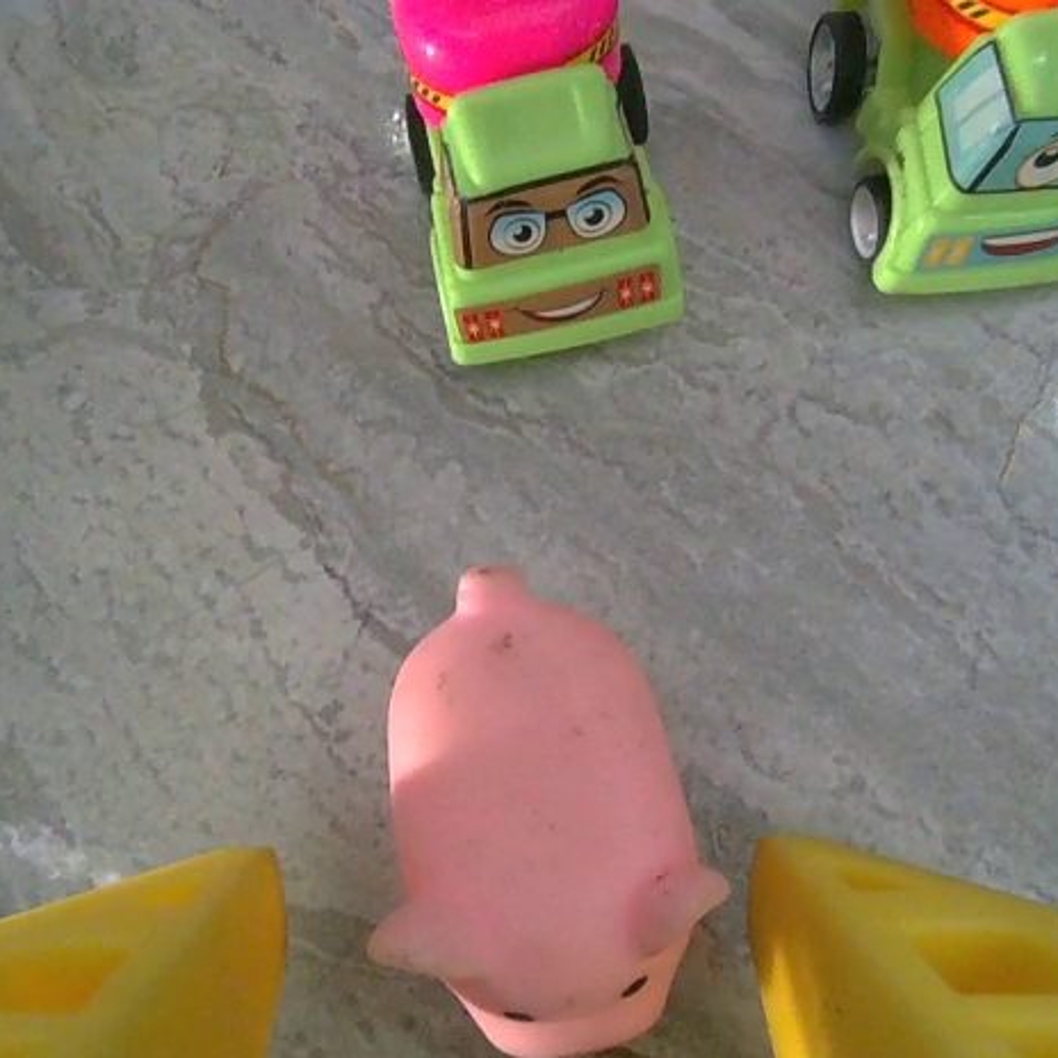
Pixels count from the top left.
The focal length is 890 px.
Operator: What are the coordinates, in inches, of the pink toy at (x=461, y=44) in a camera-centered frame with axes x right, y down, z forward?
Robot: (-0.2, -2.1, 3.7)
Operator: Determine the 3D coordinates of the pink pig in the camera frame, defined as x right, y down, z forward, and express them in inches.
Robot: (0.2, 1.2, 3.2)
